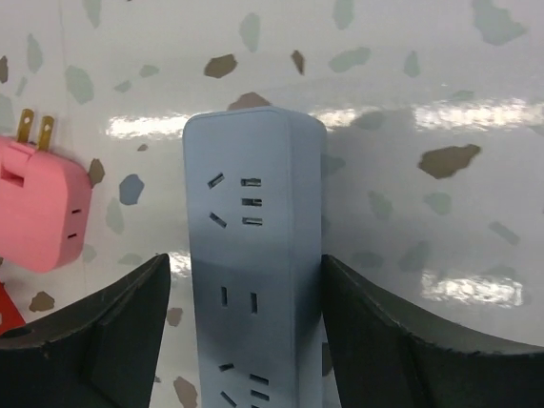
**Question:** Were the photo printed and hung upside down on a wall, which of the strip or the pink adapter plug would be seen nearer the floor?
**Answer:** the pink adapter plug

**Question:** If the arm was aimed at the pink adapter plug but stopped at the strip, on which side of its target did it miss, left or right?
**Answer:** right

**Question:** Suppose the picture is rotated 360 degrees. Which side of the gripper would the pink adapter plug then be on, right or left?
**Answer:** left

